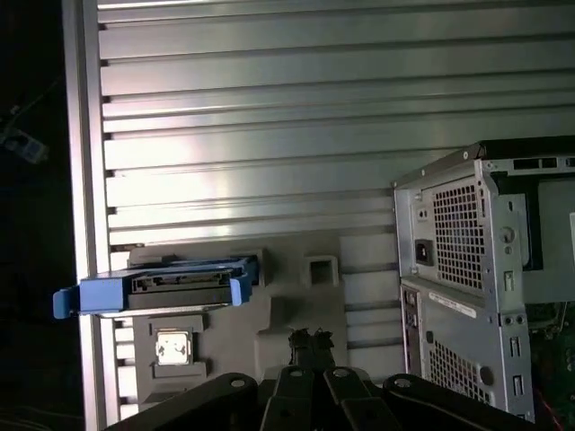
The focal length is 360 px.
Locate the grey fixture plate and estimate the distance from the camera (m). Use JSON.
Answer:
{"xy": [243, 332], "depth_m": 0.362}

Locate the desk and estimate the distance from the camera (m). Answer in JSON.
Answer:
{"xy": [269, 134], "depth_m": 0.379}

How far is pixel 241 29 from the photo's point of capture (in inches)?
15.07

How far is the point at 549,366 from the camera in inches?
14.07

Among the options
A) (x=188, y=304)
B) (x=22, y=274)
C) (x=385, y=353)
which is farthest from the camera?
(x=22, y=274)

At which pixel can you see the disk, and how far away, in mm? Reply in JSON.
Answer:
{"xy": [174, 285], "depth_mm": 219}

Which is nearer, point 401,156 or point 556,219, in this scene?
point 556,219

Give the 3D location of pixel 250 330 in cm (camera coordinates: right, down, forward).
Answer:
(-3.8, 11.3, 36.2)

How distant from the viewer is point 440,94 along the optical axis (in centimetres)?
38.4

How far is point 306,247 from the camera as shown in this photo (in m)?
0.370

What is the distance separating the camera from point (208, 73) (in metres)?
0.380

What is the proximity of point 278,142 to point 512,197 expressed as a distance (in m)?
0.234

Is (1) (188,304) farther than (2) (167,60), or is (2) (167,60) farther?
(2) (167,60)

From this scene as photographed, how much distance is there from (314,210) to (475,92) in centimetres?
21.9

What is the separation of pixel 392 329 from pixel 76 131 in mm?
394

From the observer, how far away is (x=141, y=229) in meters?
0.374

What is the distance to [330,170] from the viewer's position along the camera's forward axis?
0.379 meters

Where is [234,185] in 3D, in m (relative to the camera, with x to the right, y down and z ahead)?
(-0.056, -0.036, 0.377)

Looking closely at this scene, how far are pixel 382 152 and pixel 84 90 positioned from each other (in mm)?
327

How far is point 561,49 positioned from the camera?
38.8 centimetres
